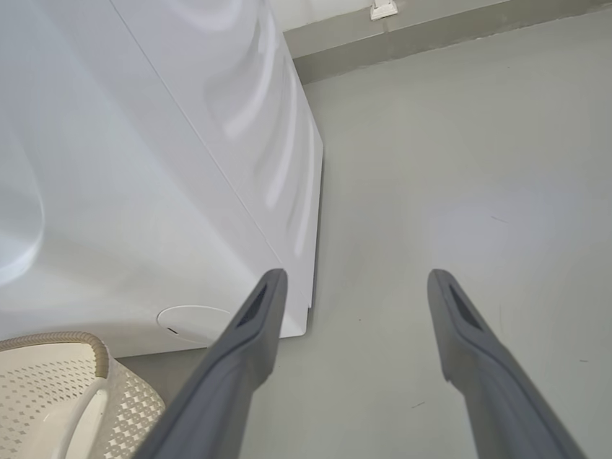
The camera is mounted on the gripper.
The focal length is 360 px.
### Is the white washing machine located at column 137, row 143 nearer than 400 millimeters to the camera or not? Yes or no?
yes

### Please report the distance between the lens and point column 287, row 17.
Roughly 37.2 inches.

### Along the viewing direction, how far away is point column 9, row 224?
About 13.0 inches.

